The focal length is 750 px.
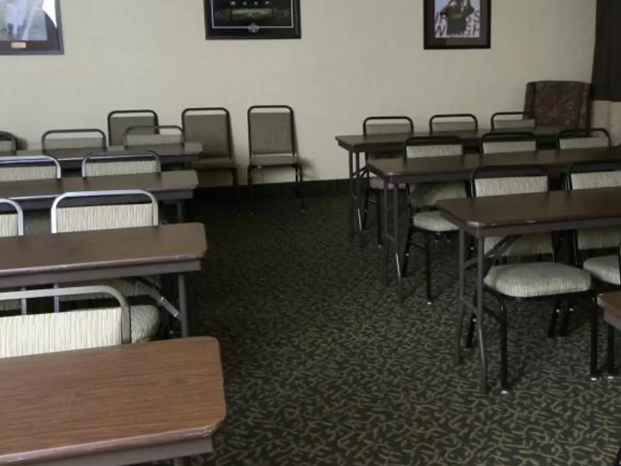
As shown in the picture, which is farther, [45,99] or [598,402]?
[45,99]

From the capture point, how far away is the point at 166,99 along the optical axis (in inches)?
291

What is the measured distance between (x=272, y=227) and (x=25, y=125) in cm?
254

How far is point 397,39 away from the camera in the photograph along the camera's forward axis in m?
7.49

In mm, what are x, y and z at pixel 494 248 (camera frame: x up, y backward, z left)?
(-73, -3602, -921)

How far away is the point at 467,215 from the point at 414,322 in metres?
0.95

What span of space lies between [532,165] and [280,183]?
360cm

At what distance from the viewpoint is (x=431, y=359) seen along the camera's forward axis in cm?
378

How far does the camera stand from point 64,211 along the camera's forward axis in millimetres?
3614

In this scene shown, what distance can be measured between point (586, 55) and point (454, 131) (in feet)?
6.49

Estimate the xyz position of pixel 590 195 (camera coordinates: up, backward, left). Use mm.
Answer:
(204, -3849, -1516)

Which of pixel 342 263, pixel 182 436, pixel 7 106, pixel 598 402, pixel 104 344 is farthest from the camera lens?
pixel 7 106

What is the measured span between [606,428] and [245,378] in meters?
1.68

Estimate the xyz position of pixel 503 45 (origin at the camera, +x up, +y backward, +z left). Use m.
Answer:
(2.01, -7.67, -2.08)

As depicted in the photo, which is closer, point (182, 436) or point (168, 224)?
point (182, 436)

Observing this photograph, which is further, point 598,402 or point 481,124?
point 481,124

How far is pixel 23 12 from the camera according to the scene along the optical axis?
7.01 metres

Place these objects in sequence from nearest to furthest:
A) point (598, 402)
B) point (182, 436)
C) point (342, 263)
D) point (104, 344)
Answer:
point (182, 436)
point (104, 344)
point (598, 402)
point (342, 263)

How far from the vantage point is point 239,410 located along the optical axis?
3.42 m

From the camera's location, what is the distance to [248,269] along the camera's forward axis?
5444mm

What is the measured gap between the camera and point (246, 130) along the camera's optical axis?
754 centimetres

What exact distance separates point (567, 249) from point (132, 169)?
273 centimetres

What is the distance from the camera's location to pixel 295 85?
7479 mm
